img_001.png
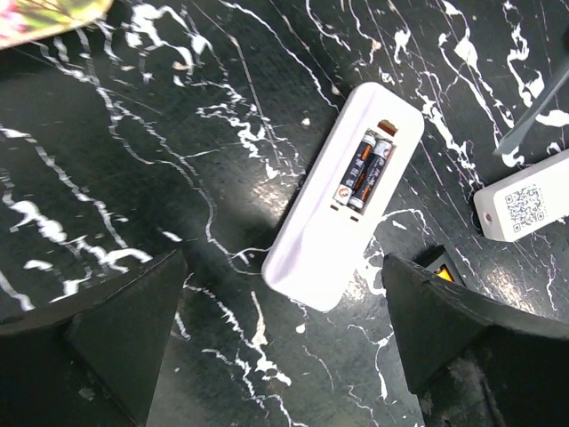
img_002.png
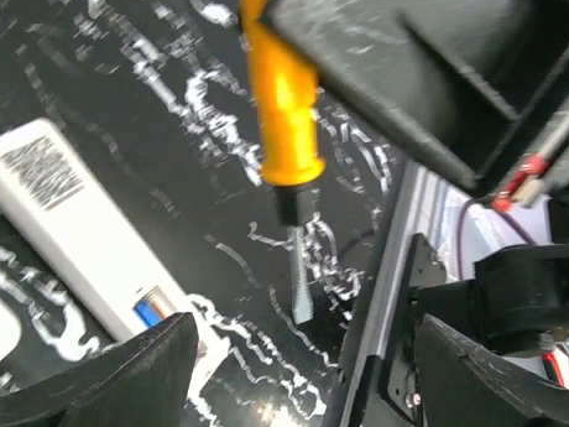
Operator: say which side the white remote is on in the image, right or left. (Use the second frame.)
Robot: left
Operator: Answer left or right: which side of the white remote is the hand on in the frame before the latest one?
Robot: left
